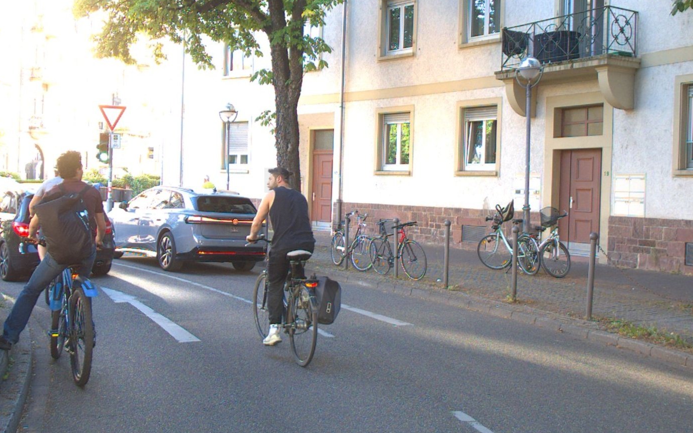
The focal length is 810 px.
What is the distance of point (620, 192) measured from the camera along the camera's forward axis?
16.5m

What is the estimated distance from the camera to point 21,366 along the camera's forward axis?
6528mm

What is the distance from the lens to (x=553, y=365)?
7.60m

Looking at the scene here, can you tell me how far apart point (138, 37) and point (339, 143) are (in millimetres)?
6346

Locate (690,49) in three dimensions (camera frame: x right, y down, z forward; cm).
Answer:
(636, -294, 1505)

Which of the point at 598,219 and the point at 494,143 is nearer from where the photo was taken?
the point at 598,219

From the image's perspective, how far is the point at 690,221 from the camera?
1505 centimetres

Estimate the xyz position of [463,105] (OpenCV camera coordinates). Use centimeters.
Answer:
(295, -265, 2031)

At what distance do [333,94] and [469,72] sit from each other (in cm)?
515

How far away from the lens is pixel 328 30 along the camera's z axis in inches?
950

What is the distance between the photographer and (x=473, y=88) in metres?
20.0

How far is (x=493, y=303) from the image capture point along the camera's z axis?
37.3 feet

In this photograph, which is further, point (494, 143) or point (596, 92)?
point (494, 143)

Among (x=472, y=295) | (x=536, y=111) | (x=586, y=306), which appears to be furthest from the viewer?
(x=536, y=111)

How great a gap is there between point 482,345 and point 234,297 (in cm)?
423

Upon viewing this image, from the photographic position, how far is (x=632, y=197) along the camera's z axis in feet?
53.4

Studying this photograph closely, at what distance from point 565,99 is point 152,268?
9419mm

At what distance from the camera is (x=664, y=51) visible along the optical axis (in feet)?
51.1

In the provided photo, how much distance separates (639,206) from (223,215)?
816cm

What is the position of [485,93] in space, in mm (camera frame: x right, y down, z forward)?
(3373, -2836, 19634)

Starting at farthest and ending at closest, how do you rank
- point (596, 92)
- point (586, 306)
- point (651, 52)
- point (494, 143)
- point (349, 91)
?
point (349, 91)
point (494, 143)
point (596, 92)
point (651, 52)
point (586, 306)

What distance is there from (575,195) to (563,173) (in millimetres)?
575

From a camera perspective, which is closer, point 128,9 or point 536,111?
point 536,111
